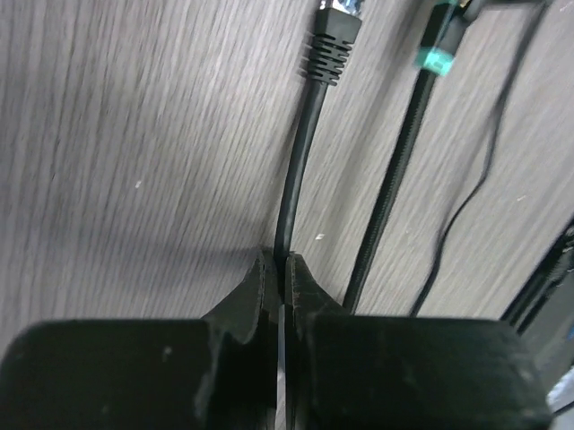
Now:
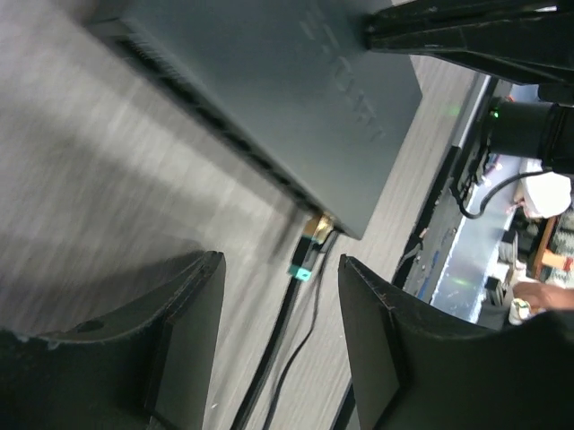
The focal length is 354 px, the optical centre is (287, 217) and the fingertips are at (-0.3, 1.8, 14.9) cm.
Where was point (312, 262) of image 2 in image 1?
[455, 42]
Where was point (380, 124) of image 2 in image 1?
out of view
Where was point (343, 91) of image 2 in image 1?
out of view
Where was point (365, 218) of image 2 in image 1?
out of view
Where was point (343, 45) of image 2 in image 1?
out of view
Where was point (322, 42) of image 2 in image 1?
out of view
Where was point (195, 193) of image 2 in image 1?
out of view
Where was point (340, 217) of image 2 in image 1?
out of view
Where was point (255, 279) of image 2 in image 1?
[370, 84]
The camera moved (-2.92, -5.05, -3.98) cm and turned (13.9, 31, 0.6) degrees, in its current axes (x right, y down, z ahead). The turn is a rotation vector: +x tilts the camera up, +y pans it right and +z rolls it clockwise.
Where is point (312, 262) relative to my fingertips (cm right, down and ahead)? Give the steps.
In image 1: (455, 42)
Lens distortion: small
Without the rotation = (455, 42) rotated by (-13.9, -31, -0.6) degrees = (246, 150)
Shift in y = 150 - 262 = -112 px
Pixels from centre = 150 - 217 = -67 px
Depth = (focal length · move down - pixels from centre · move ahead) / shift = (354 · (-5.05) - (-67) · (-3.98)) / (-112) = (-1787.7 - 266.66) / (-112) = -2054.36 / (-112) = 18.3 cm
Right of the camera = (x - centre x) · depth / focal length = (312 - 287) · 18.3 / 354 = 1.3 cm
Down from the camera = (y - centre y) · depth / focal length = (262 - 217) · 18.3 / 354 = 2.3 cm
Offset = (right, down, depth) - fingertips = (1.3, 2.3, 18.3) - (-0.3, 1.8, 14.9) = (1.6, 0.5, 3.4) cm
Would closing now pinch that exact spot? no
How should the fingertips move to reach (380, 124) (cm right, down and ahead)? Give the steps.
In image 1: out of view, so can't triangulate
Estimated depth ≈ 18.6 cm
Right of the camera = (x - centre x) · depth / focal length = (380 - 287) · 18.6 / 354 = 4.9 cm
Down from the camera = (y - centre y) · depth / focal length = (124 - 217) · 18.6 / 354 = -4.9 cm
Offset = (right, down, depth) - fingertips = (4.9, -4.9, 18.6) - (-0.3, 1.8, 14.9) = (5.2, -6.7, 3.7) cm
Would closing now pinch that exact spot? no
